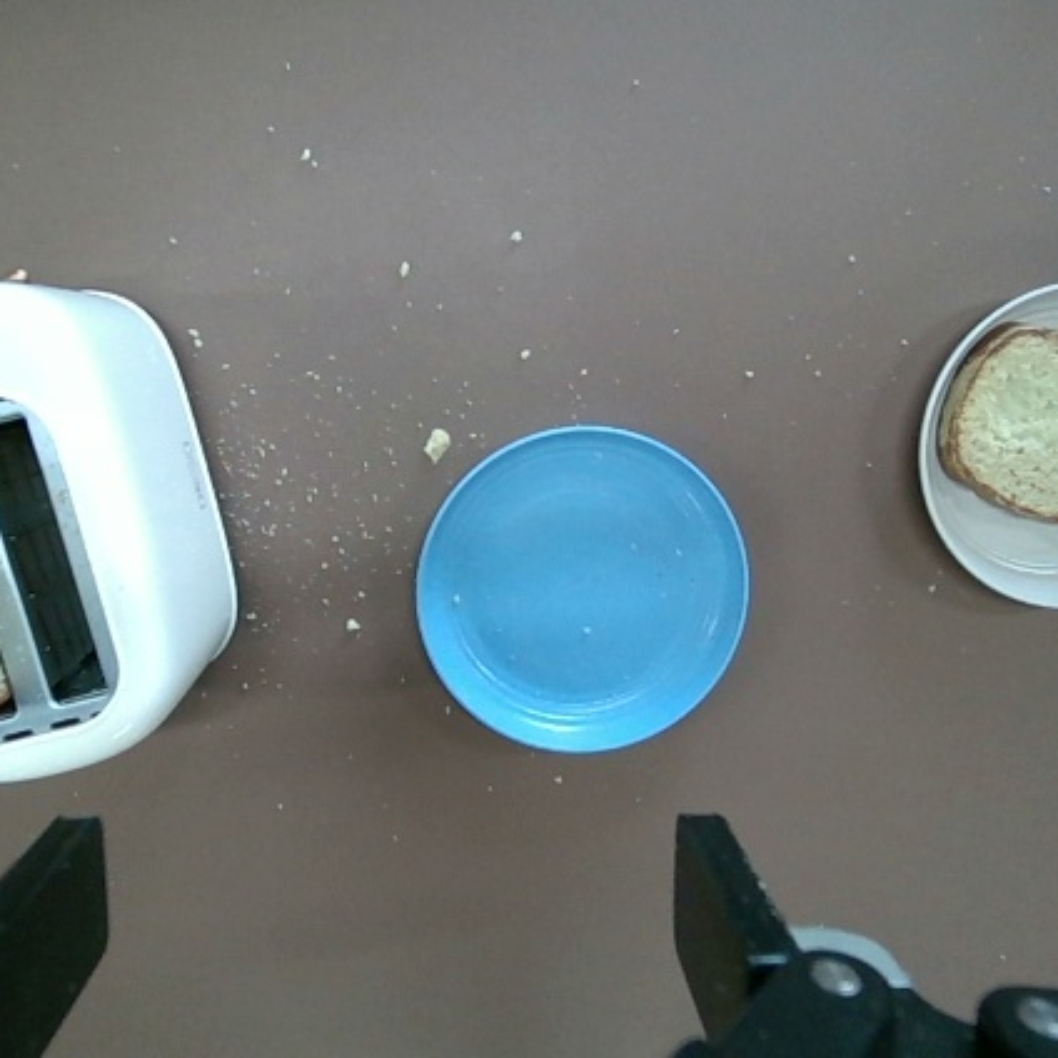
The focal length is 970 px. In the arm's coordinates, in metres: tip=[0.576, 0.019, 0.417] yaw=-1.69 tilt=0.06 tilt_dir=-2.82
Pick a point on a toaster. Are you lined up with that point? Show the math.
Toaster: at (33, 390)
Going straight down, the gripper lands at: (420, 475)
Offset right in the picture ~ -0.161 m
Offset up in the picture ~ 0.064 m
Picture right, in the arm's axes = (cos(yaw), sin(yaw)) = (cos(-1.69), sin(-1.69)) = (-0.119, -0.993)
Picture up, in the arm's axes = (-sin(yaw), cos(yaw)) = (0.993, -0.119)
Move = offset right * picture right + offset up * picture up = -0.161 * (-0.119, -0.993) + 0.064 * (0.993, -0.119) = (0.083, 0.152) m
Goal = tip + move = (0.576, 0.019) + (0.083, 0.152) = (0.659, 0.171) m
Distance to move = sqrt(0.083**2 + 0.152**2) = 0.173 m
Lined up (within 0.02 m)? 0.173 >= 0.02, so no
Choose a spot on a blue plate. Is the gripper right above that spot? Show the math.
Blue plate: at (582, 565)
Going straight down, the gripper lands at: (420, 475)
Offset right in the picture ~ 0.097 m
Offset up in the picture ~ -0.057 m
Picture right, in the arm's axes = (cos(yaw), sin(yaw)) = (cos(-1.69), sin(-1.69)) = (-0.119, -0.993)
Picture up, in the arm's axes = (-sin(yaw), cos(yaw)) = (0.993, -0.119)
Move = offset right * picture right + offset up * picture up = 0.097 * (-0.119, -0.993) + (-0.057) * (0.993, -0.119) = (-0.068, -0.090) m
Goal = tip + move = (0.576, 0.019) + (-0.068, -0.090) = (0.508, -0.071) m
Distance to move = sqrt((-0.068)**2 + (-0.090)**2) = 0.113 m
Lined up (within 0.02 m)? 0.113 >= 0.02, so no
